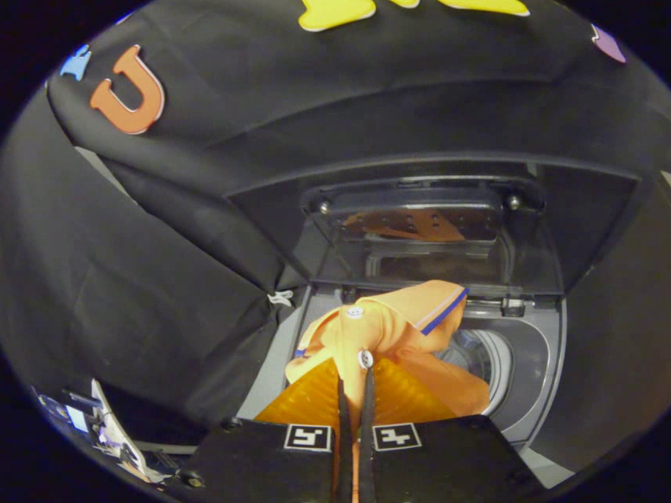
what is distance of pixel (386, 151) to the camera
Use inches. 18.7 inches
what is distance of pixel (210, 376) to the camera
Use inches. 38.5 inches
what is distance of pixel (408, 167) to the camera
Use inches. 6.4 inches
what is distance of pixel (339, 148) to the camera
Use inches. 19.2 inches
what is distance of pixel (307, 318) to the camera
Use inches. 13.7 inches
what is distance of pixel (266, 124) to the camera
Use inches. 17.7 inches
